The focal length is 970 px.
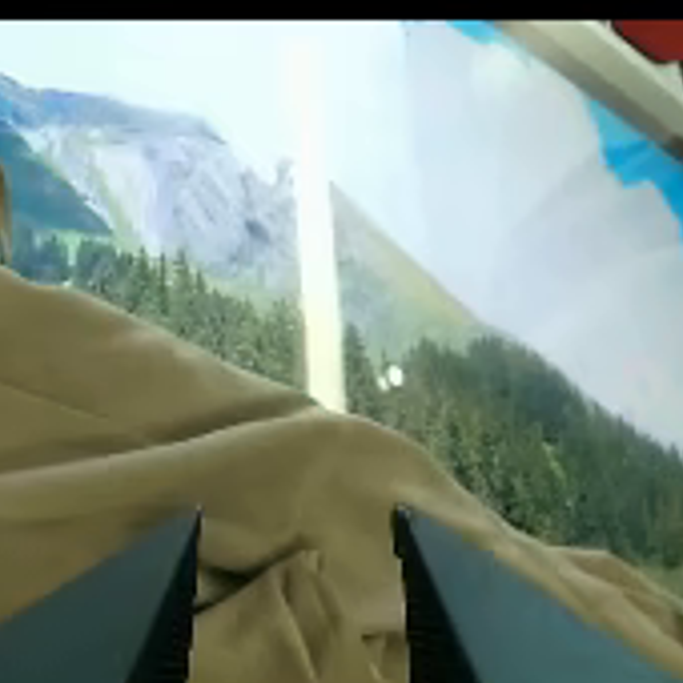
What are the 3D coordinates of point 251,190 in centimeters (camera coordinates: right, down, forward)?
(-5.7, -9.6, 61.3)

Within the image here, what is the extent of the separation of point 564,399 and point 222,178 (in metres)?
0.334

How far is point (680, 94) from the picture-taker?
3.941 ft

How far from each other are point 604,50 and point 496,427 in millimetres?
578

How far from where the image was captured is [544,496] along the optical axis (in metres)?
0.699

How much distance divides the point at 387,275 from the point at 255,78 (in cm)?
16.3

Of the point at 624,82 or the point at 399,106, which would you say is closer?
the point at 399,106

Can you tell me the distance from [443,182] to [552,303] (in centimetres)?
13.9

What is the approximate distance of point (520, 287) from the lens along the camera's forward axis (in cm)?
79.3

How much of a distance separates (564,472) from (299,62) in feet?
1.179

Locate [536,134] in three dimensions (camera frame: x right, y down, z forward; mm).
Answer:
(182, -194, 928)

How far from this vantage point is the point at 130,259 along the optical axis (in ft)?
1.709

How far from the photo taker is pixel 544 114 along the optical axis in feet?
3.145

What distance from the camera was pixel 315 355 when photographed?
590mm

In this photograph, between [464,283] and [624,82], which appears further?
[624,82]

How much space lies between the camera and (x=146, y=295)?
51.8 cm

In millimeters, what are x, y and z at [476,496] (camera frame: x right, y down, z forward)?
(89, 102, 642)

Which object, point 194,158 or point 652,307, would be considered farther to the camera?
point 652,307

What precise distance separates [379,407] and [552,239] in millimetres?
329

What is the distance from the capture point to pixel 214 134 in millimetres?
612

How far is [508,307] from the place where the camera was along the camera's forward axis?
768mm
